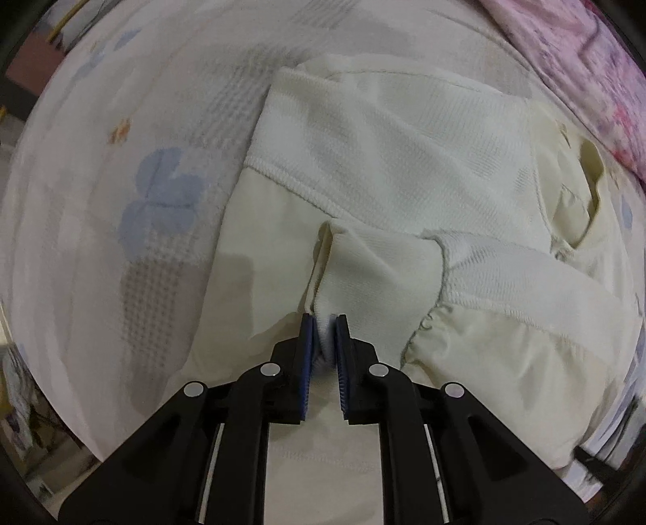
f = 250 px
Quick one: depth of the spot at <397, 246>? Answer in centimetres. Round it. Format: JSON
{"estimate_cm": 15}

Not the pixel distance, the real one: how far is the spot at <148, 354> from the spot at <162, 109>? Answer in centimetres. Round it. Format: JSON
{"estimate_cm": 22}

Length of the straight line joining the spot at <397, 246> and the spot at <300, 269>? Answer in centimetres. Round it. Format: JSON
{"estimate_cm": 6}

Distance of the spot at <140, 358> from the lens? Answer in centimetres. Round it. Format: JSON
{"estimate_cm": 15}

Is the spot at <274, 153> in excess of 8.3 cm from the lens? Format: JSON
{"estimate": true}

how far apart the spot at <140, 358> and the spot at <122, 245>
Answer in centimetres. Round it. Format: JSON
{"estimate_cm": 9}

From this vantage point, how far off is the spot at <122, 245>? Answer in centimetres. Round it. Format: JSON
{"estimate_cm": 16}

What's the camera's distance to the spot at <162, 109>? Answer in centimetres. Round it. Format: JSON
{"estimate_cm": 17}

